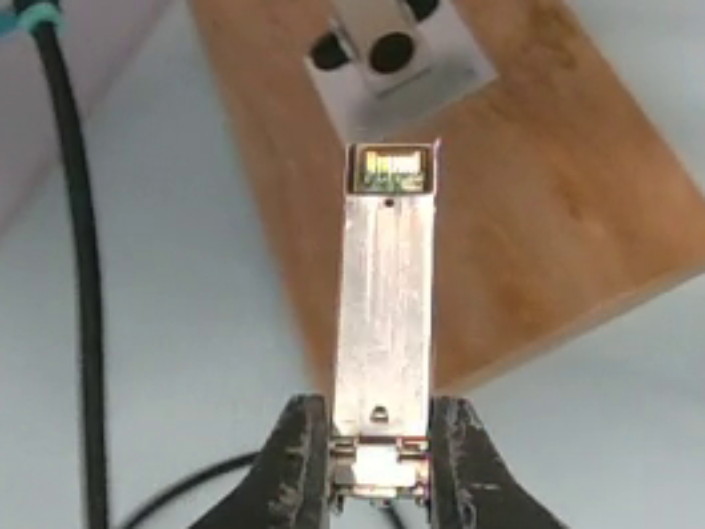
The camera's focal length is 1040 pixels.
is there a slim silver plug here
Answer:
Yes.
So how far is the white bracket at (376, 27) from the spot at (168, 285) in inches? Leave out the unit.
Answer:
7.8
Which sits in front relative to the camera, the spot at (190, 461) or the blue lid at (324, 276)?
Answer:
Blue lid not visible.
